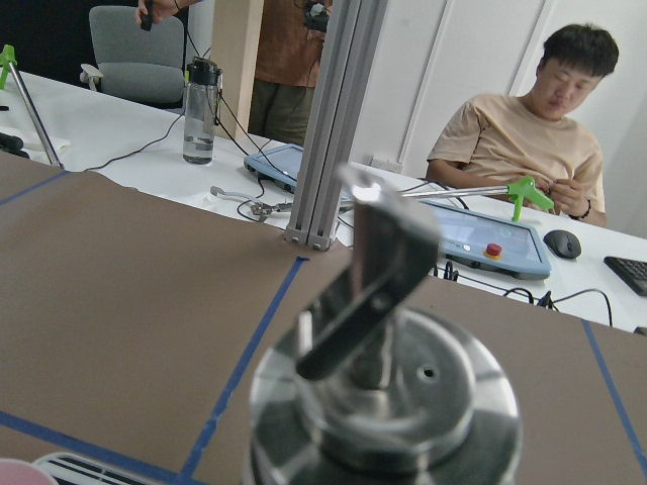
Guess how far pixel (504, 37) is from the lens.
220.7 cm
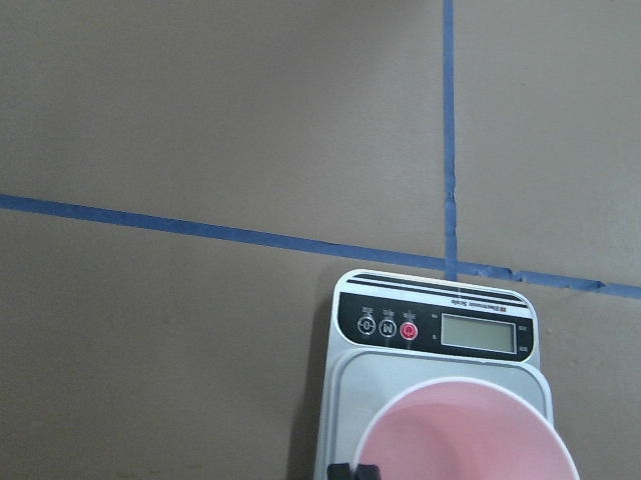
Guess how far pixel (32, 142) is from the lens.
33.3 cm
